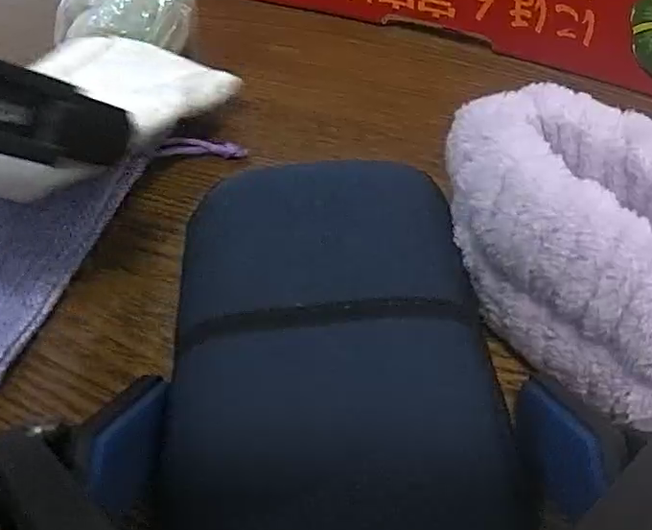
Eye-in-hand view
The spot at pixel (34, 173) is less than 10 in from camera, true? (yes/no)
yes
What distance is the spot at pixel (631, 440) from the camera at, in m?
Its depth is about 0.094 m.
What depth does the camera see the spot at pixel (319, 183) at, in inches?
6.8 in, roughly.
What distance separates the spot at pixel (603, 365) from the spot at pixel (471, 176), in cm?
Straight line: 5.1 cm.
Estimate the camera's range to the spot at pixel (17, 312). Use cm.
Around 19.0 cm.
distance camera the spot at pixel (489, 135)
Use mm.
That's 161 mm.
